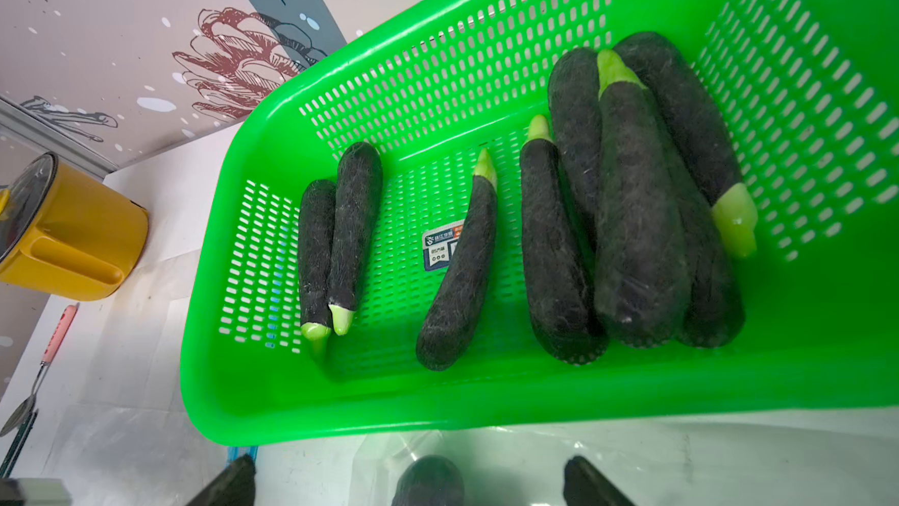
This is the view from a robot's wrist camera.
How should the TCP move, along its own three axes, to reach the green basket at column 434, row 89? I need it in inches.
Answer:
Estimate: 0.7 inches to the right, 3.6 inches up and 9.9 inches forward.
